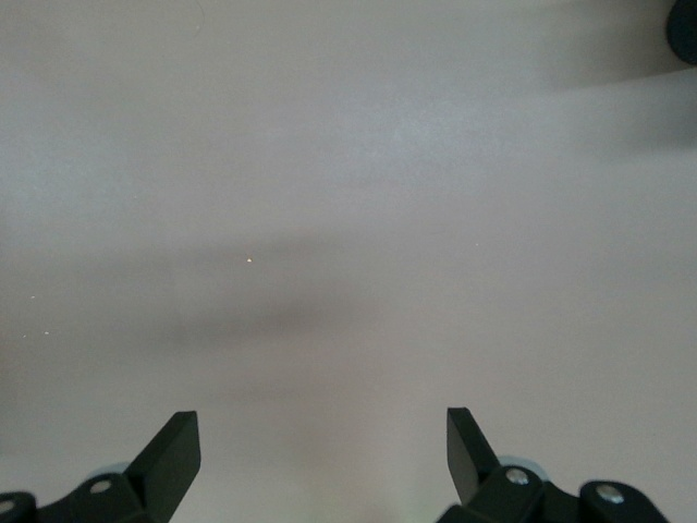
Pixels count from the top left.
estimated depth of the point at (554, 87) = 526mm
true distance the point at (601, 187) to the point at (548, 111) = 124mm
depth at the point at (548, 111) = 532mm
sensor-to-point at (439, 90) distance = 528mm
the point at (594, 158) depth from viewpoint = 542mm
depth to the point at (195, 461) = 150mm
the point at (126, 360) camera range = 603mm
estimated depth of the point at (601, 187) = 549mm
